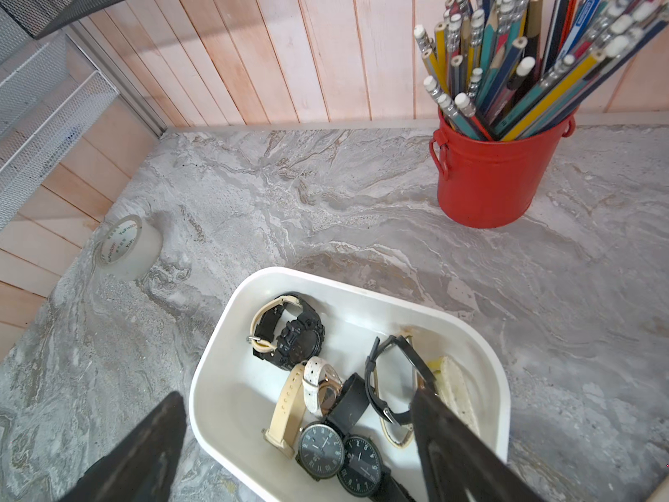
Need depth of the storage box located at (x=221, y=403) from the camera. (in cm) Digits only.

28.2

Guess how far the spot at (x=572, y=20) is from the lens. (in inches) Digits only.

8.7

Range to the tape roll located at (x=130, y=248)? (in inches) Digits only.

16.5

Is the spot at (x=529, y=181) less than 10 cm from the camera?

No

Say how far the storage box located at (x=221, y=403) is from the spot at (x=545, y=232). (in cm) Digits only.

36.7

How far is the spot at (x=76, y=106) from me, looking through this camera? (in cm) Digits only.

47.4

